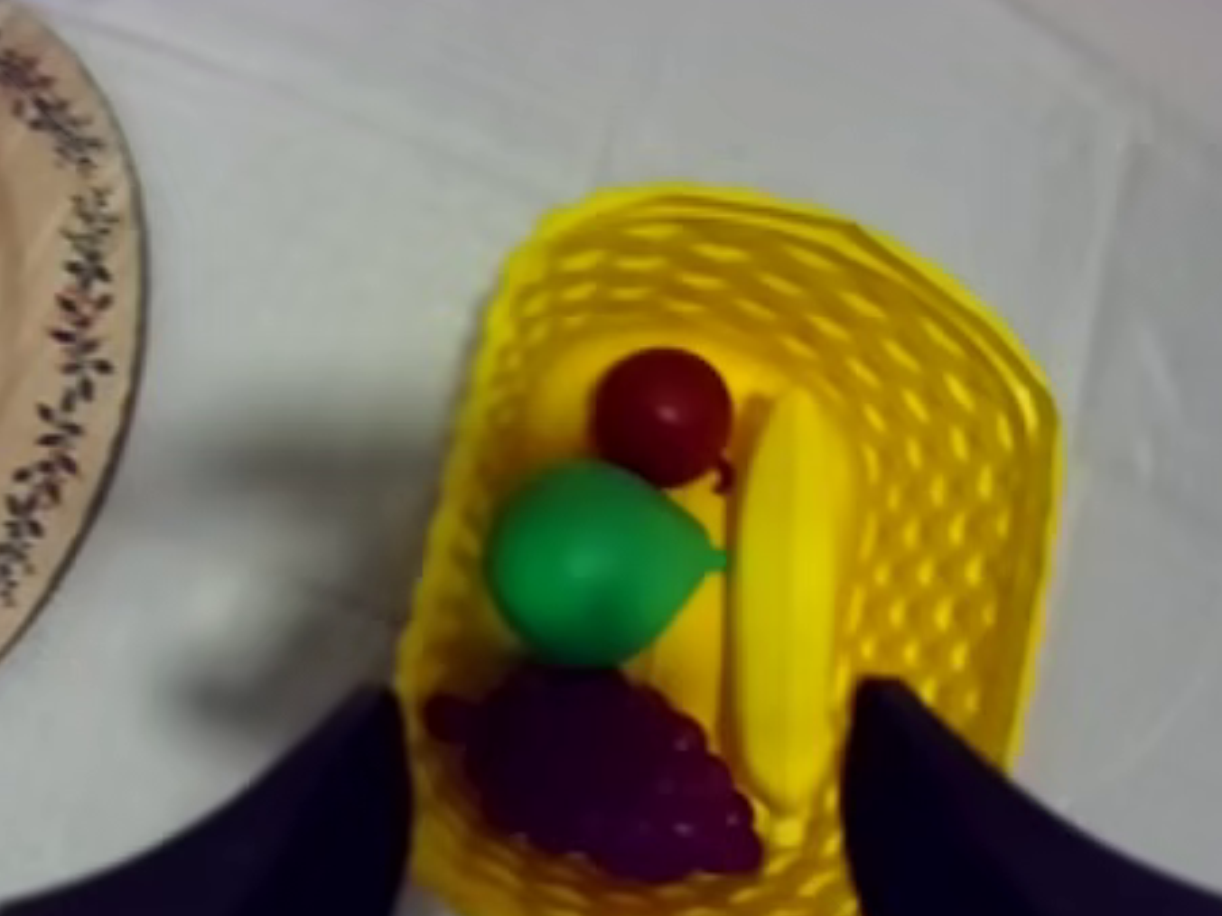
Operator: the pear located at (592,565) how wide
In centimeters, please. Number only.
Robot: 6.2
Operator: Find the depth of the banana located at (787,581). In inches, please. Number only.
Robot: 13.9
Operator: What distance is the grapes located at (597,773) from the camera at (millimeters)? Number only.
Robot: 303
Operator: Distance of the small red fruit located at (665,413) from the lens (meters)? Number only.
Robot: 0.334
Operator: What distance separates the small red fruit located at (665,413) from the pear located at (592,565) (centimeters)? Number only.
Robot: 5.8
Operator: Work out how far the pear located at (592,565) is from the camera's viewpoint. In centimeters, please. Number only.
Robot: 30.5
